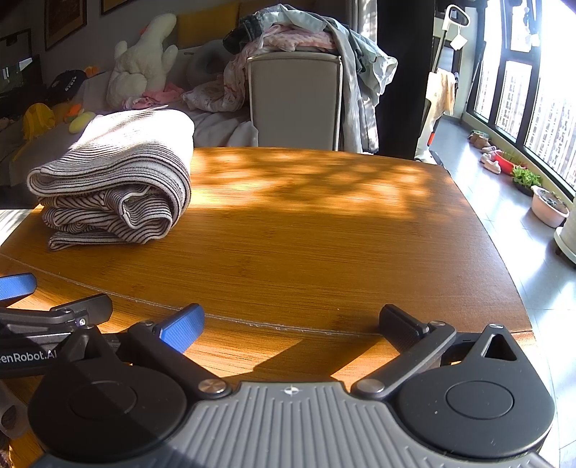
- Tell me the distance from the viewpoint to pixel 340,359. Report lengths in centimeters. No need to be exact. Just the number.
= 14
- Tell me the distance from the viewpoint to pixel 244,203. Report lengths in centimeters. No need to be exact. Just the number.
= 25
- Tell me the distance from the viewpoint to pixel 357,226. Report lengths in centimeters. No need to be exact. Just the number.
= 22
